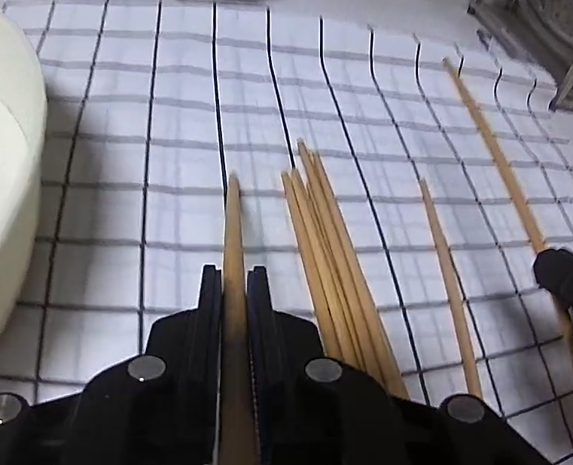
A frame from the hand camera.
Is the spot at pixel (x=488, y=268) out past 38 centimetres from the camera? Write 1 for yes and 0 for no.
0
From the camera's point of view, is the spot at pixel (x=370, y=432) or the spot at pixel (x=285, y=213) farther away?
The more distant is the spot at pixel (x=285, y=213).
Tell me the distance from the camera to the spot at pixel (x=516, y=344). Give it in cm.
25.9 centimetres, roughly.
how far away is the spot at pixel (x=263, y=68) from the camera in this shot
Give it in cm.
Maybe 35.6 centimetres.
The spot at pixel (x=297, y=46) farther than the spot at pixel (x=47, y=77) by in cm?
Around 8.6 centimetres, I think.
